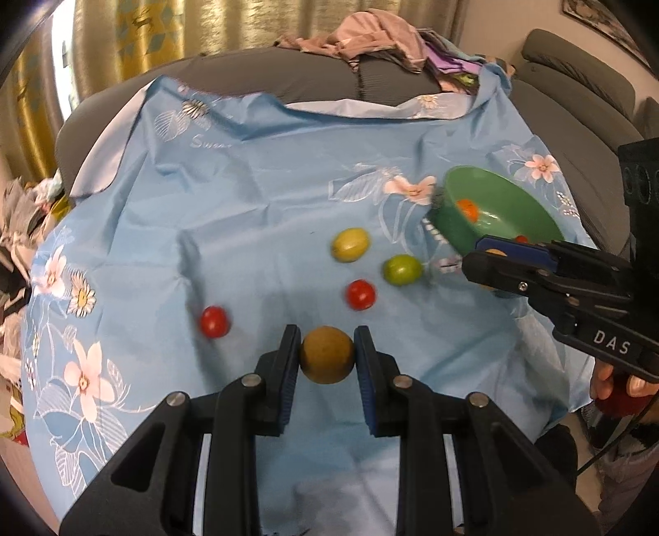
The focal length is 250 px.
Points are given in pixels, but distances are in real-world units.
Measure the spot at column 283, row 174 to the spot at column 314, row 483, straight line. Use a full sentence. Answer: A straight line from the spot at column 283, row 174 to the spot at column 314, row 483 would be 38.0 centimetres long.
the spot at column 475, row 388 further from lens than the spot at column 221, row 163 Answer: no
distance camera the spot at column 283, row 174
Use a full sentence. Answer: Measured from the camera, the spot at column 283, row 174 is 36.3 centimetres away.
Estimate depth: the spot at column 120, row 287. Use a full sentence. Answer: Looking through the camera, the spot at column 120, row 287 is about 20.8 centimetres away.
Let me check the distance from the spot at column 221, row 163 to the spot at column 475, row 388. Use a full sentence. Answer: The estimated distance from the spot at column 475, row 388 to the spot at column 221, row 163 is 43.6 centimetres.
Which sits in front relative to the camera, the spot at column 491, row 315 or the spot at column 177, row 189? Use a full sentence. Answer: The nearer to the camera, of the spot at column 491, row 315 and the spot at column 177, row 189, is the spot at column 491, row 315.
